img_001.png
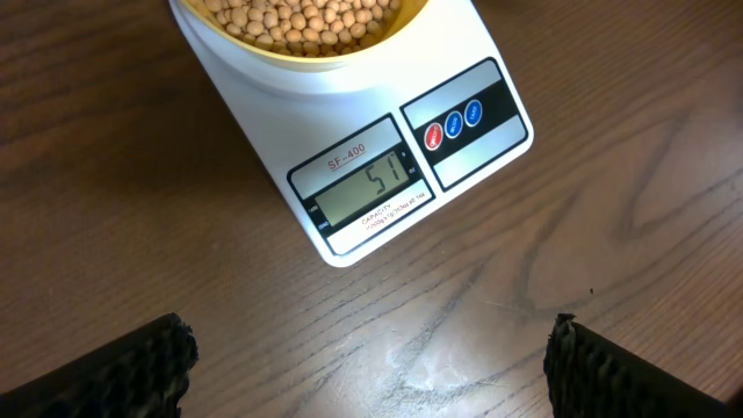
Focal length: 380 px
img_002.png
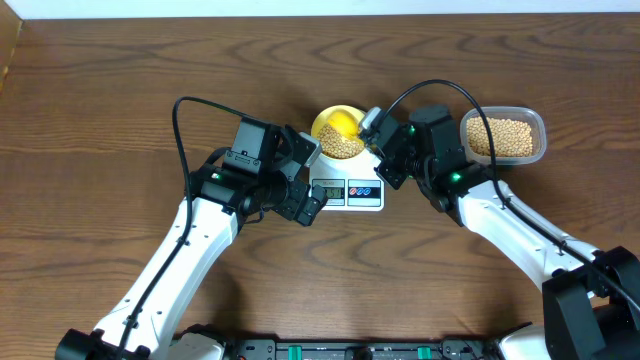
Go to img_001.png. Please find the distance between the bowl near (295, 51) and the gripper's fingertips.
5.3 inches.
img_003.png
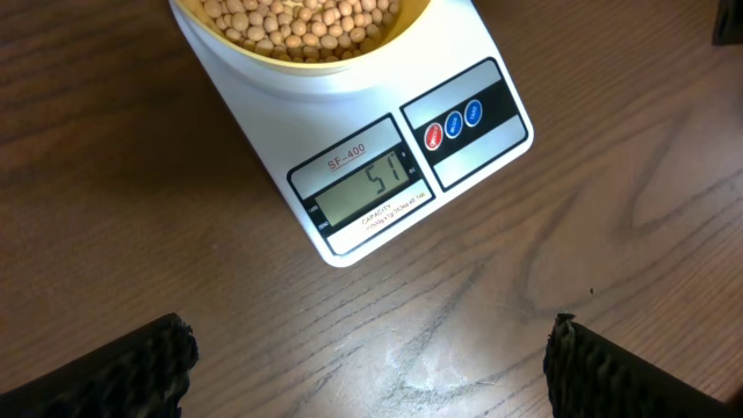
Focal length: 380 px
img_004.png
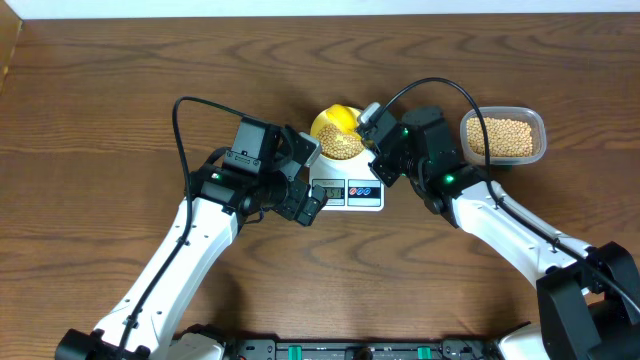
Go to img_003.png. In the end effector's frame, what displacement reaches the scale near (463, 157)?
Right: 2.1 inches, up: 0.1 inches and forward: 5.6 inches.
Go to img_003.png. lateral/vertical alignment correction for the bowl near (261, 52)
Left: 1.9 inches and up: 2.4 inches.
